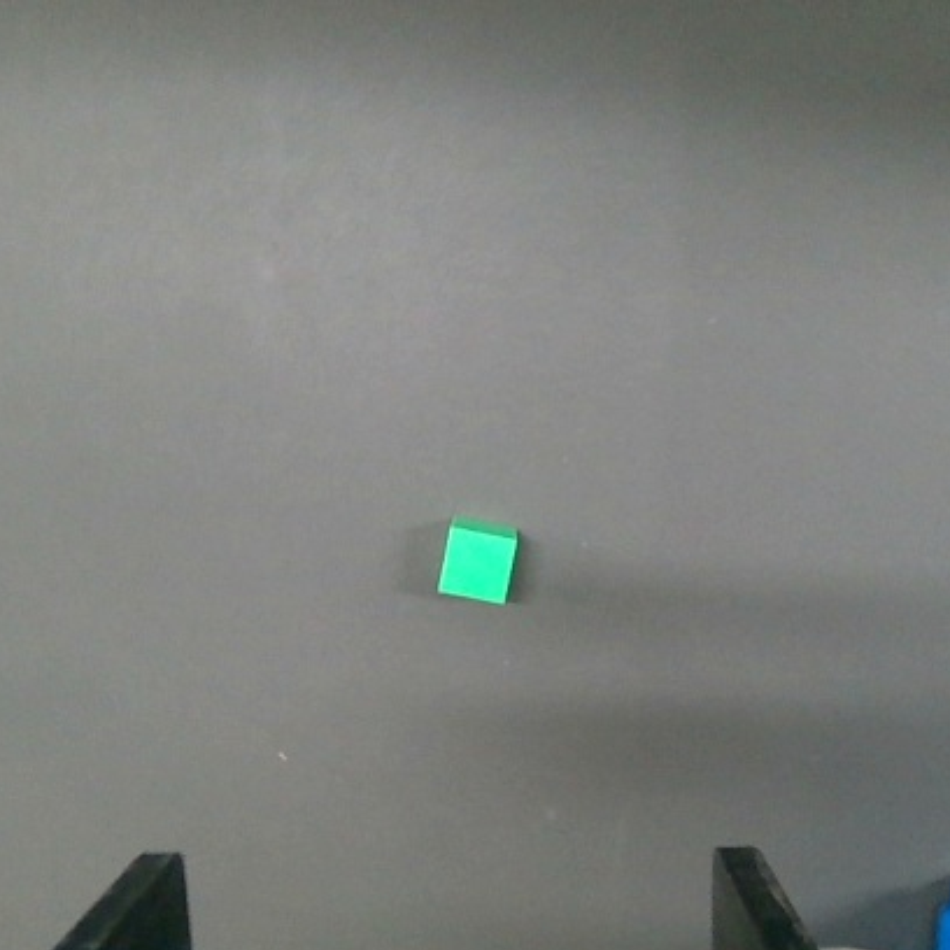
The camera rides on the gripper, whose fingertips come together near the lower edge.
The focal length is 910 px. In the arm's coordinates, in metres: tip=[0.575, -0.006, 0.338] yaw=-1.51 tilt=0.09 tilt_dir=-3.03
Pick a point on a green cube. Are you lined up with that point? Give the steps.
Green cube: pixel (480, 548)
Going straight down, the gripper lands at: (488, 584)
Offset right in the picture ~ -0.003 m
Offset up in the picture ~ 0.018 m
Picture right, in the arm's axes = (cos(yaw), sin(yaw)) = (cos(-1.51), sin(-1.51)) = (0.061, -0.998)
Picture up, in the arm's axes = (-sin(yaw), cos(yaw)) = (0.998, 0.061)
Move = offset right * picture right + offset up * picture up = -0.003 * (0.061, -0.998) + 0.018 * (0.998, 0.061) = (0.018, 0.004) m
New position = tip + move = (0.575, -0.006) + (0.018, 0.004) = (0.593, -0.002) m
Distance to move = sqrt(0.018**2 + 0.004**2) = 0.018 m
Lined up (within 0.02 m)? 0.018 < 0.02, so yes
